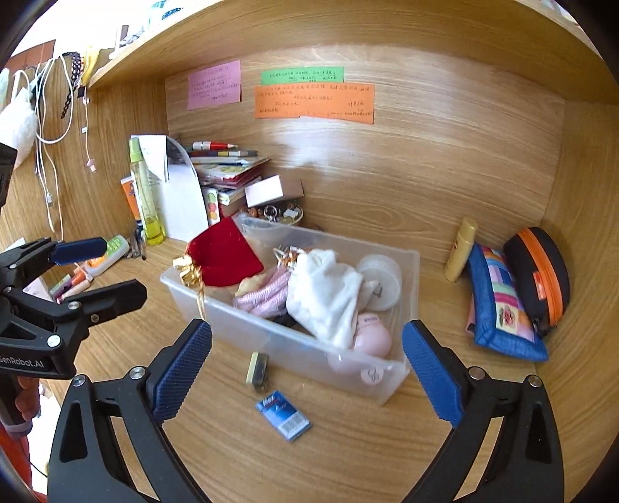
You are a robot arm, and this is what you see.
The nearer to the camera, of the spot at pixel (250, 293) and the spot at pixel (202, 128), is the spot at pixel (250, 293).
The nearer to the camera, of the spot at pixel (316, 145) and the spot at pixel (360, 441), is the spot at pixel (360, 441).
The nearer to the camera, of the spot at pixel (322, 254) and the spot at pixel (388, 313), is the spot at pixel (322, 254).
The camera is separated from the spot at pixel (110, 206) by 0.37 metres.
The segment joining the spot at pixel (110, 206) and the spot at pixel (322, 254) has a length of 0.47 metres.
